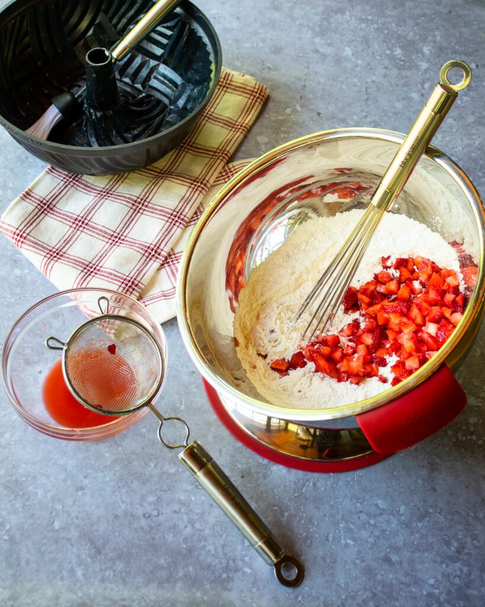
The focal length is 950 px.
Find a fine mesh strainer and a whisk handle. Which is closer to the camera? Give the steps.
Fine mesh strainer: pixel (130, 386), depth ≈ 68.5 cm
Whisk handle: pixel (420, 134), depth ≈ 58.2 cm
Depths: 58.2 < 68.5
Closer to the camera: whisk handle
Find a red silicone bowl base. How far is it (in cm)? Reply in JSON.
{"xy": [283, 456], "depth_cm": 68.0}
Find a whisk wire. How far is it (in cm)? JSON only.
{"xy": [343, 276], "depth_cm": 68.2}
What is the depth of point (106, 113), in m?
0.735
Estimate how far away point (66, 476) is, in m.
0.687
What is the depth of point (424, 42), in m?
0.843
